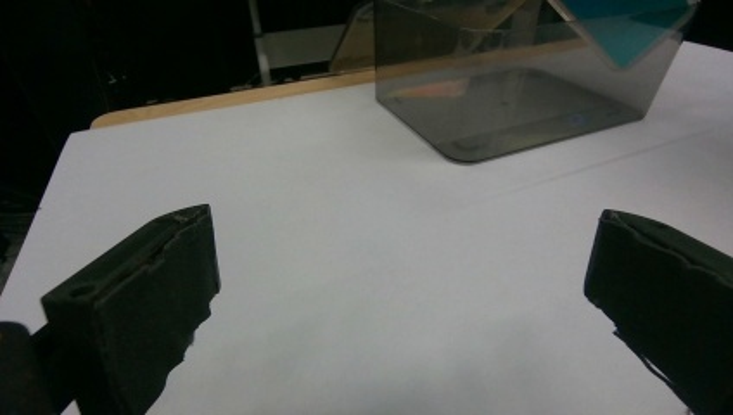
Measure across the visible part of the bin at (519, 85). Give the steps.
True size ~ 25.8 cm
Edge pixels: (376, 81), (662, 81)
Size in pixels = 662 - 376 = 286 px
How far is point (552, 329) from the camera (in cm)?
18.0
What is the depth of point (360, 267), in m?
0.214
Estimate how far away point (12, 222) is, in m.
1.183
